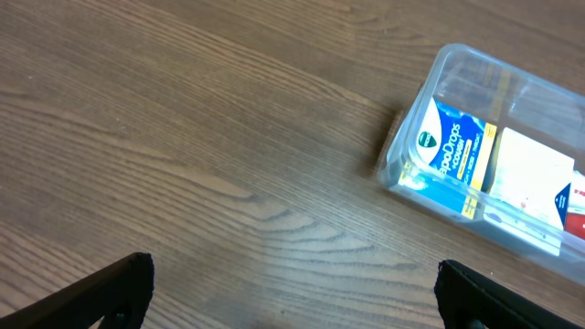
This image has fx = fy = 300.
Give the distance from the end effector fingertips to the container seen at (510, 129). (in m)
0.346
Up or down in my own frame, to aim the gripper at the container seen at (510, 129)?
down
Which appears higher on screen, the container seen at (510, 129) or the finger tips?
the container seen at (510, 129)
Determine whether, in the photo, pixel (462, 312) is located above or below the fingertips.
below
